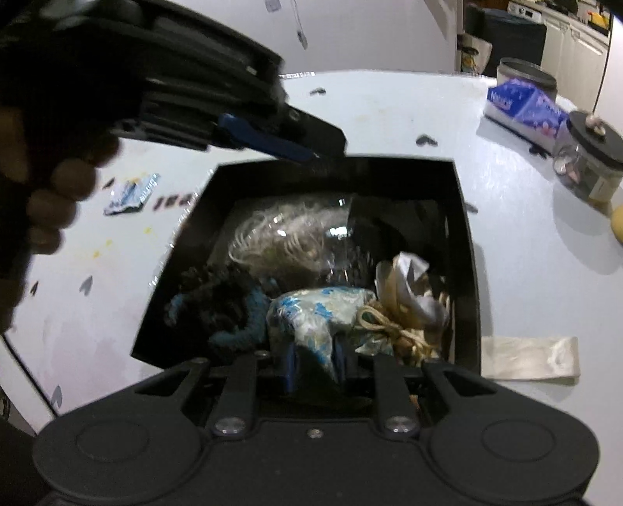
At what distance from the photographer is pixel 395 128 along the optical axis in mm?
335

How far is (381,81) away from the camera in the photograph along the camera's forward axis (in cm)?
42.3

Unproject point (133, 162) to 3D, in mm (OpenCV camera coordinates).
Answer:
(-348, -204, 437)

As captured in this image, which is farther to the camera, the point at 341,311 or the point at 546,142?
the point at 546,142

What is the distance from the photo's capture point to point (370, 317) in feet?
0.49

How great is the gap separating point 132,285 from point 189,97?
27.0 centimetres

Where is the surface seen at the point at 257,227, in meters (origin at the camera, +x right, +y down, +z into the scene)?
(-0.049, -0.035, 0.229)

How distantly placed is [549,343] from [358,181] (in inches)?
8.07

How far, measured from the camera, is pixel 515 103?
27.1 centimetres

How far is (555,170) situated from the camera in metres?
0.25

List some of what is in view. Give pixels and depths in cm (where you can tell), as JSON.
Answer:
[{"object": "blue-and-white patterned cloth pouch", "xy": [315, 319], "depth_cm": 13.9}, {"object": "black open box", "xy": [465, 234], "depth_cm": 15.9}, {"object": "flat clear bag", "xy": [530, 362]}, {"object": "small foil packet", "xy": [132, 193], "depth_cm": 35.9}]

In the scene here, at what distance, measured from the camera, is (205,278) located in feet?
0.61

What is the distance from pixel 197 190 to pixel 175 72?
298mm

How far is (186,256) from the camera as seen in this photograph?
20.4 centimetres

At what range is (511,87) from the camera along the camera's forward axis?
0.27 meters

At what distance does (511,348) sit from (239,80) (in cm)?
22.9

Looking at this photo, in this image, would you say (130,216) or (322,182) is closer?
(322,182)

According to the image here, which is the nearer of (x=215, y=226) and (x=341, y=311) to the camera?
(x=341, y=311)
